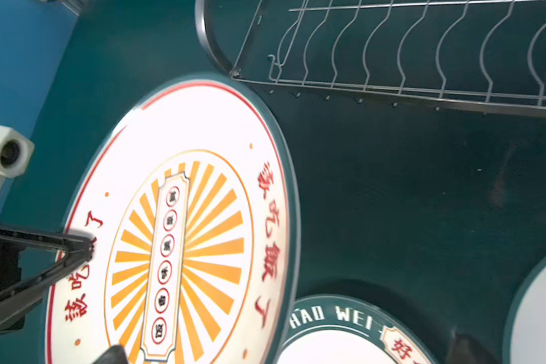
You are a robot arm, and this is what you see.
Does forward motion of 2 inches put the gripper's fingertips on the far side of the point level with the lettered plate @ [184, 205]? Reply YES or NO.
NO
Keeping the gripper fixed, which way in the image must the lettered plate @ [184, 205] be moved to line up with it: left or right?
right
